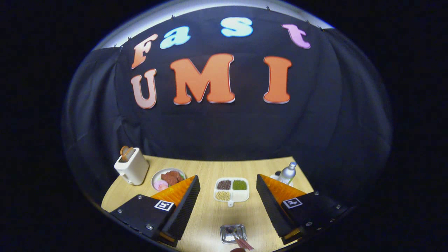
Prompt: need distance the point at x=318, y=98 to the white divided dish at x=232, y=190
[inches] Answer in JSON.
Response: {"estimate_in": 29.5}

Prompt: Where along the depth axis is the point at x=173, y=208, counting from the camera? [inches] Answer in JSON.
Response: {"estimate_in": 2.4}

Prompt: Tell me: the silver bottle at x=287, y=173 or the point at x=251, y=157, which is nearer the camera? Answer in JSON.
Response: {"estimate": "silver bottle at x=287, y=173"}

